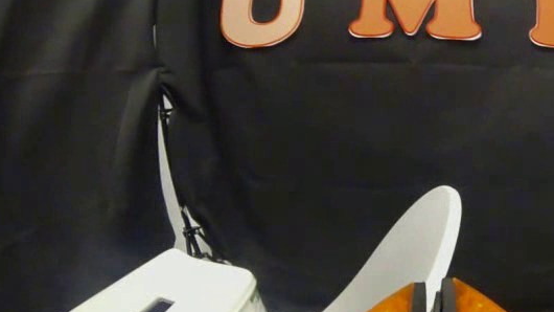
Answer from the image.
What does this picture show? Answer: A black cloth hangs behind a white object with a slot in its top and a curved white piece, with orange gripper parts at the bottom edge and large orange letters along the top.
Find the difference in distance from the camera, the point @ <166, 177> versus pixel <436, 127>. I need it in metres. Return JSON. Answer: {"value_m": 0.7}
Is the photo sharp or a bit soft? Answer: The photo looks a bit soft, with fine detail smoothed away.
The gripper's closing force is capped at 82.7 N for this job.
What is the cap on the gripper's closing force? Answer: The closing force is capped at 82.7 N.
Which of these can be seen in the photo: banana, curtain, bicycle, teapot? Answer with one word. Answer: Curtain
